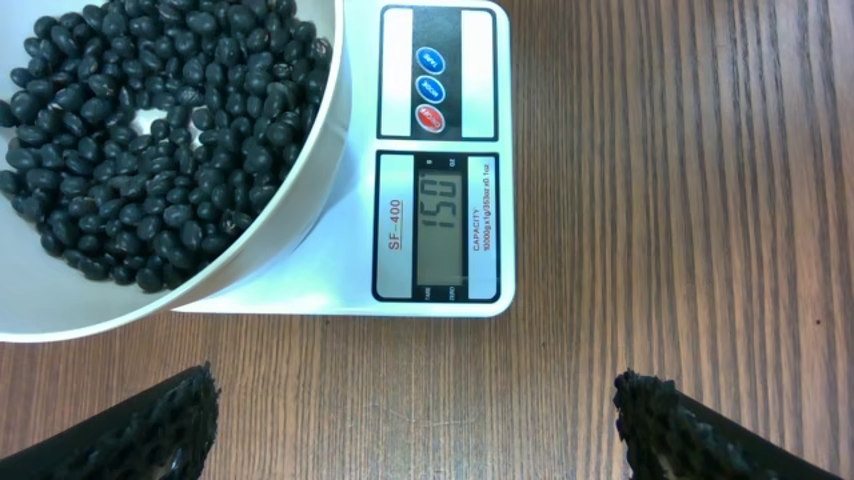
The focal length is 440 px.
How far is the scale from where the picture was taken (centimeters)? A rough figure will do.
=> The depth is 19 centimeters.
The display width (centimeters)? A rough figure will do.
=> I'd estimate 2 centimeters.
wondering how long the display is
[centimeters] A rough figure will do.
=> I make the display about 5 centimeters.
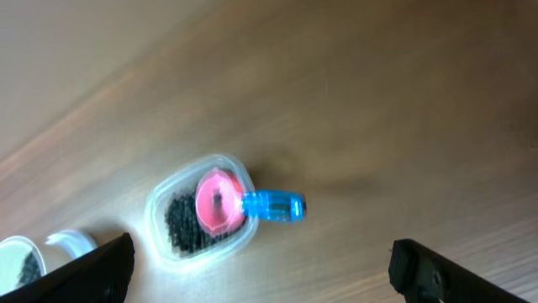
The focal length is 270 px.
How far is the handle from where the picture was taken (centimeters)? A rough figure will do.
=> The depth is 31 centimeters.
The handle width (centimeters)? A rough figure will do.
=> I'd estimate 3 centimeters.
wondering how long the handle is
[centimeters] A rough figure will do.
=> I make the handle about 7 centimeters.
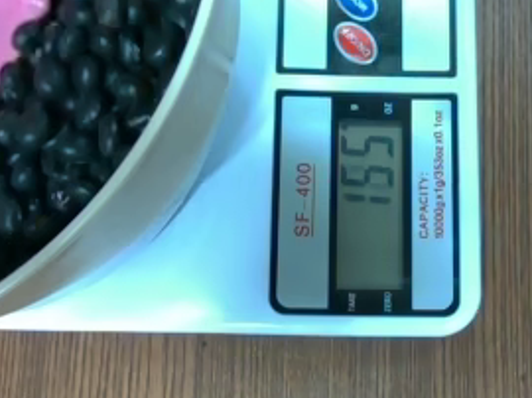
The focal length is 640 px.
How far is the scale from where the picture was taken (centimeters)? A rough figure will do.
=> The depth is 19 centimeters.
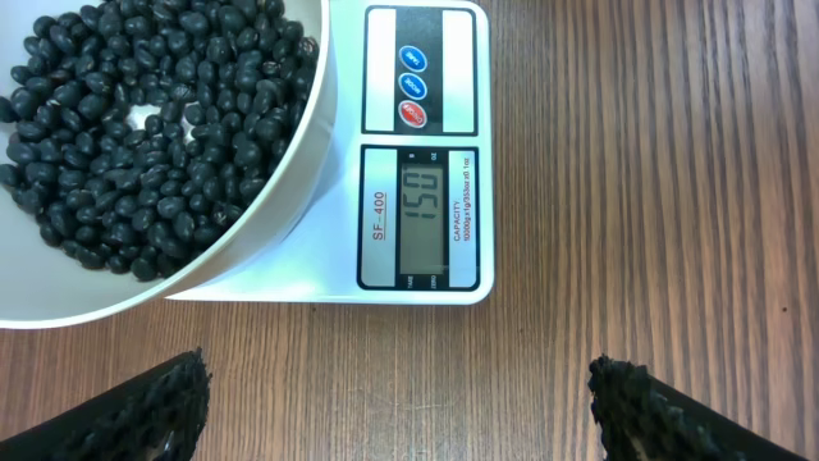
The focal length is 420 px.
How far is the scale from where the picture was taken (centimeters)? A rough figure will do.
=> The depth is 19 centimeters.
